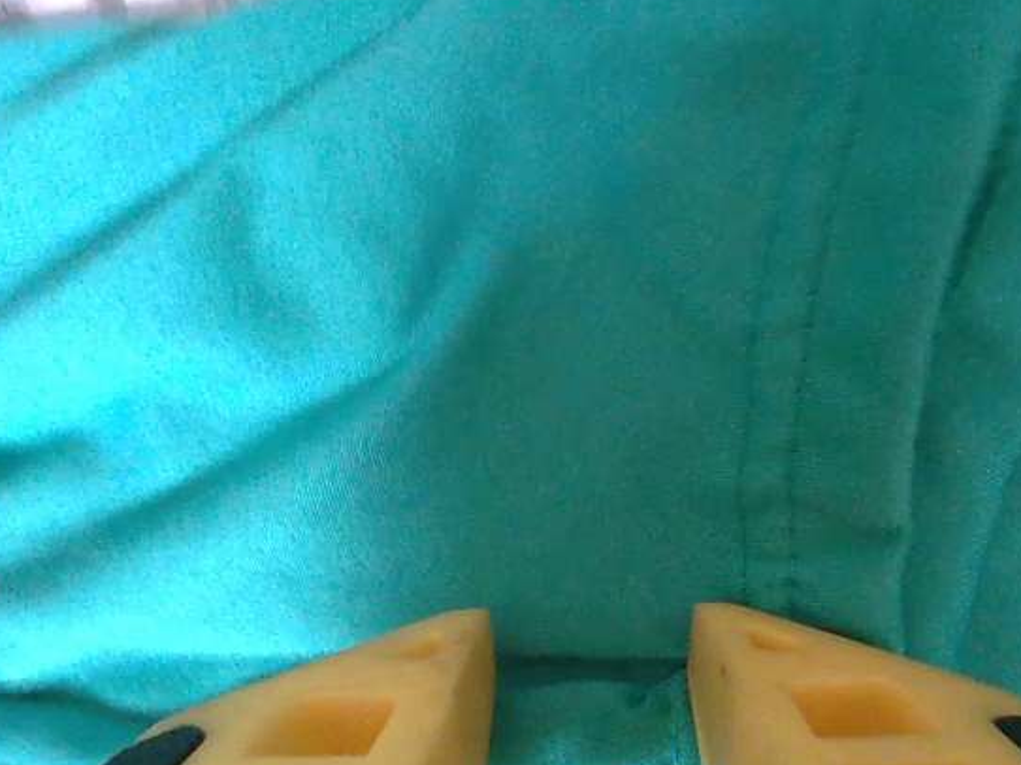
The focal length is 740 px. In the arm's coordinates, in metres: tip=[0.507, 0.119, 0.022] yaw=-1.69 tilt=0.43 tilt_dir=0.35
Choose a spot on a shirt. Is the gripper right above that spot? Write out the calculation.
Shirt: pixel (545, 343)
Where the gripper would land: (595, 639)
Offset right in the image ≈ -0.006 m
Offset up in the image ≈ 0.039 m
Image right, in the arm's axes = (cos(yaw), sin(yaw)) = (cos(-1.69), sin(-1.69)) = (-0.119, -0.993)
Image up, in the arm's axes = (-sin(yaw), cos(yaw)) = (0.993, -0.119)
Move = offset right · image right + offset up · image up = -0.006 · (-0.119, -0.993) + 0.039 · (0.993, -0.119) = (0.039, 0.001) m
New position = tip + move = (0.507, 0.119) + (0.039, 0.001) = (0.546, 0.120) m
Distance to move = √(0.039² + 0.001²) = 0.039 m
Lined up (within 0.02 m)? 0.039 ≥ 0.02, so no
